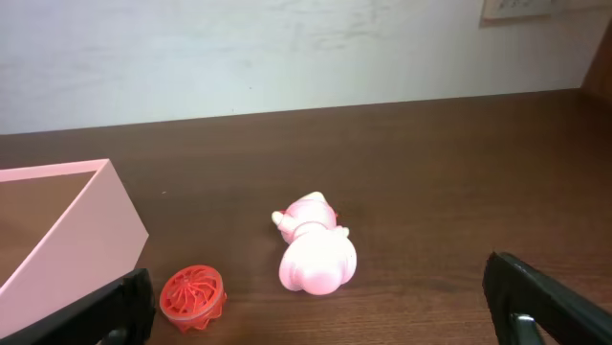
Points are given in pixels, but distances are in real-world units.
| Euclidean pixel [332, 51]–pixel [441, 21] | 19 cm |
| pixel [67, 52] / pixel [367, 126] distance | 55 cm |
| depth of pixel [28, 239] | 34 cm |
